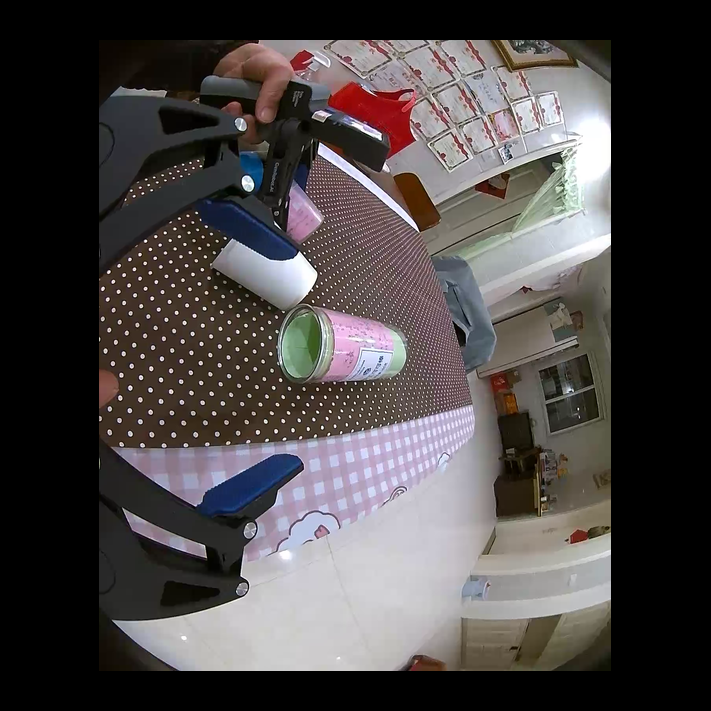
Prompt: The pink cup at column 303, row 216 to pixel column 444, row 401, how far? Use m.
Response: approx. 0.422 metres

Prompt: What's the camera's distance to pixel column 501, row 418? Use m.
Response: approx. 3.901 metres

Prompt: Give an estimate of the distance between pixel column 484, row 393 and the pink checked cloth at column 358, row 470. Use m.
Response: approx. 3.828 metres

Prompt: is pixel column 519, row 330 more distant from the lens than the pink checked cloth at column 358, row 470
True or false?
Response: true

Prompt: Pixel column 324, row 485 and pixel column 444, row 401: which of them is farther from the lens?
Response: pixel column 444, row 401

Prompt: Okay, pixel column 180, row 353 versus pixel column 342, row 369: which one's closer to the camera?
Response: pixel column 180, row 353

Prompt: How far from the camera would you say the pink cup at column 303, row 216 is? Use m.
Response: approx. 0.226 metres

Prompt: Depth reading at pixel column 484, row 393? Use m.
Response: approx. 3.556 metres

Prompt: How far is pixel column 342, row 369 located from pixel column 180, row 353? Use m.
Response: approx. 0.139 metres

